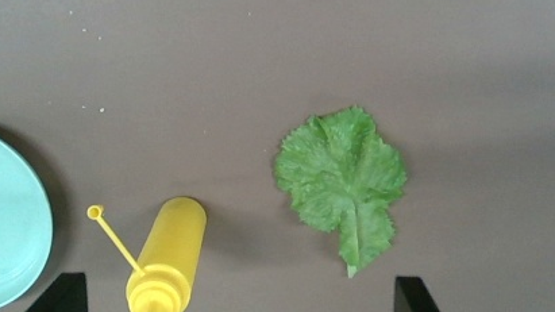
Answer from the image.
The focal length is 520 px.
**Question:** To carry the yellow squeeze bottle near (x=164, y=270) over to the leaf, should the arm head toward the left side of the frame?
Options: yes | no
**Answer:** no

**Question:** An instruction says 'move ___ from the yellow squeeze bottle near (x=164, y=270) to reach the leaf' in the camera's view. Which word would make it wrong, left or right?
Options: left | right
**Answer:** left

